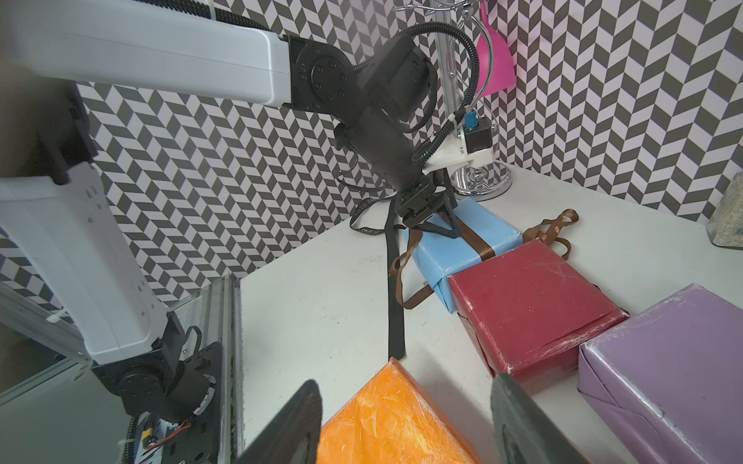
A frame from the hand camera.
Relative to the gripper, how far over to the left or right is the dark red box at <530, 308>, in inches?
5.9 in right.
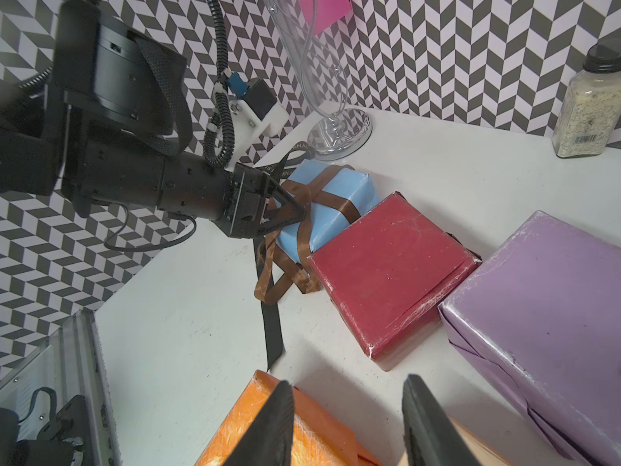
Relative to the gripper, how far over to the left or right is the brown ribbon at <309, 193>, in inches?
1.3 in left.
